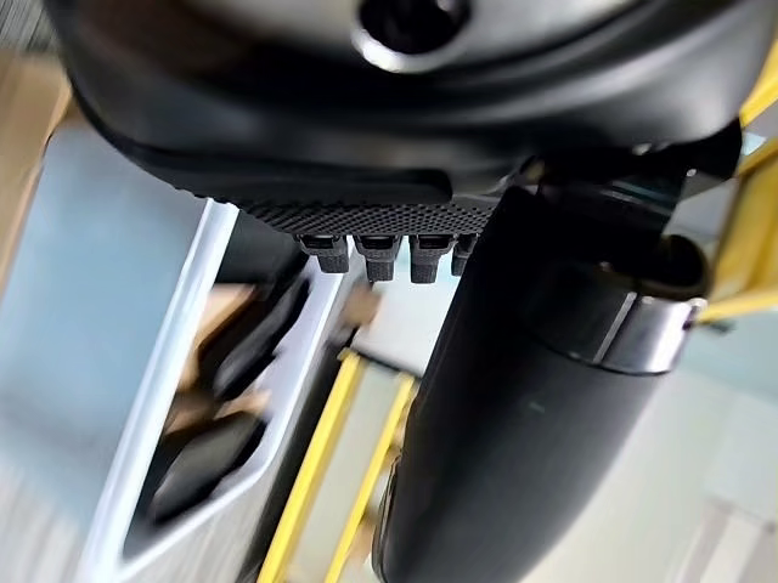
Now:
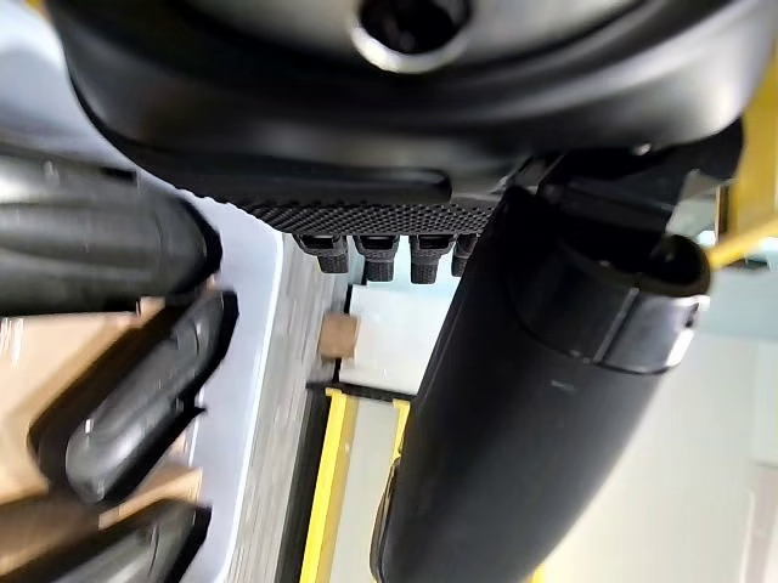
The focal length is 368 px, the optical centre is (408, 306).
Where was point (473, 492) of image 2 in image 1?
on the gripper
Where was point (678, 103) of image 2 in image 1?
on the gripper
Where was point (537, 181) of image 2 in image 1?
on the gripper
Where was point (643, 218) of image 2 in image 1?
on the gripper
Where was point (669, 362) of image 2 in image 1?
on the gripper
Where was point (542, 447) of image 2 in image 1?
on the gripper
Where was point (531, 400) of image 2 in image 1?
on the gripper
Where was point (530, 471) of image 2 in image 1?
on the gripper
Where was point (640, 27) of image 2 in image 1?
on the gripper
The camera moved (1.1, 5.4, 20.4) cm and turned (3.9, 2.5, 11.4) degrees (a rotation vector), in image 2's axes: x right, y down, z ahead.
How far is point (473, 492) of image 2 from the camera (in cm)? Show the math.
In image 1: it moves with the camera, so can't triangulate
Depth by eye ≈ 7.4 cm
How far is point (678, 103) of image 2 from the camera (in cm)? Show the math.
In image 1: it moves with the camera, so can't triangulate
Depth by eye ≈ 4.4 cm
